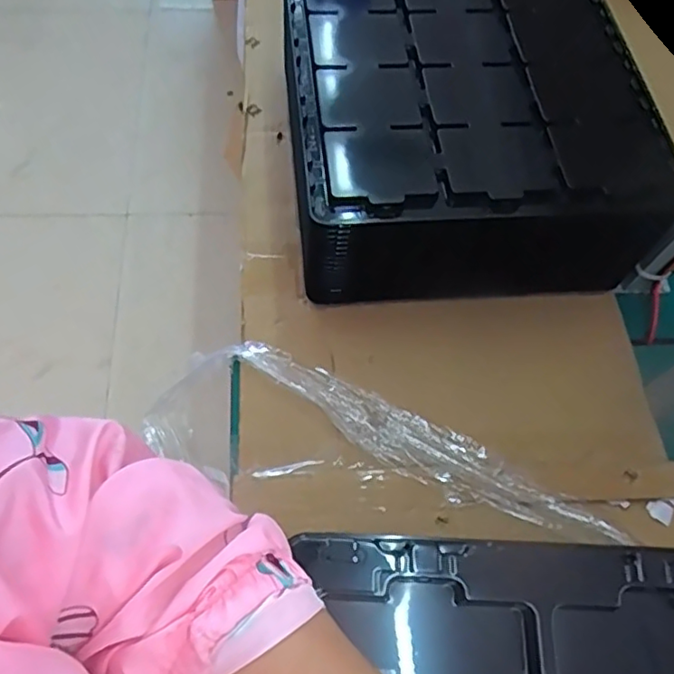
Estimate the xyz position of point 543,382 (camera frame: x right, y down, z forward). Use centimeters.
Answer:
(21.4, 4.7, 62.8)

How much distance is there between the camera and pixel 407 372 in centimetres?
60.9

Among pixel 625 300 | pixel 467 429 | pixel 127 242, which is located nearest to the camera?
pixel 467 429

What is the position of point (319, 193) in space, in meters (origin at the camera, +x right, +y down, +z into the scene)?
(-0.015, -0.127, 0.528)

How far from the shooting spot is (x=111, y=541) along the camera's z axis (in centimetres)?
22.5

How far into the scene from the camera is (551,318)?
25.32 inches

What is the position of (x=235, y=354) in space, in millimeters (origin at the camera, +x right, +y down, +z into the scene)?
(-102, 17, 594)

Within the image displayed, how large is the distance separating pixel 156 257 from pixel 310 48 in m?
1.12

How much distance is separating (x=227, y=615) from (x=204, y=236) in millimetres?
1476

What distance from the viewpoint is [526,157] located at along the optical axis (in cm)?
55.6

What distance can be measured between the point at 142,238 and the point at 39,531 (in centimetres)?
149.5

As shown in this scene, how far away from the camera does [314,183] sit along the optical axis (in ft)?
1.74

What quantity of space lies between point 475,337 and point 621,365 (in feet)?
0.50

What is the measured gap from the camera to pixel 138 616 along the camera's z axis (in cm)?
21.7

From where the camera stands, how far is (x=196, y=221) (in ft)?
5.22

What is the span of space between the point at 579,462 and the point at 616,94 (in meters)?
0.36

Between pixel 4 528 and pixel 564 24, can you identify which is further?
pixel 564 24

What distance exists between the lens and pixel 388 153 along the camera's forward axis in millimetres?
538

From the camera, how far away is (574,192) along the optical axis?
1.772 feet

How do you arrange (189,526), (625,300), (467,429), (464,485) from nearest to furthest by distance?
(189,526) < (464,485) < (467,429) < (625,300)

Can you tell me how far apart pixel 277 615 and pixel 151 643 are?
0.05 metres

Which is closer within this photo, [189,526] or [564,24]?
[189,526]

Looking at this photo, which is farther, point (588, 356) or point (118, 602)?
point (588, 356)
